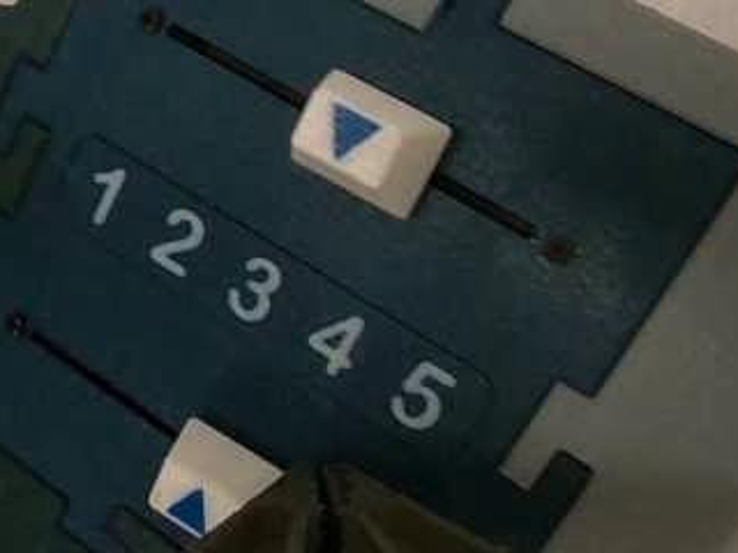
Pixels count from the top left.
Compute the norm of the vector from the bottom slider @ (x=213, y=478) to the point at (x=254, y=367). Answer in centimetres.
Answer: 1.8 centimetres.
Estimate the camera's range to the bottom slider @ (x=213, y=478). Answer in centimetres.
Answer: 14.8 centimetres.
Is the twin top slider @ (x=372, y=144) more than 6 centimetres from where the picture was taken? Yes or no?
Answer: Yes.
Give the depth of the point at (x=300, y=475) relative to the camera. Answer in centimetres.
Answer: 13.3 centimetres.
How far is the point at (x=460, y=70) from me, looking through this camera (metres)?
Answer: 0.139 metres.
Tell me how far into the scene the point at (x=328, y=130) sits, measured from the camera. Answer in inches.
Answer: 5.1 inches.
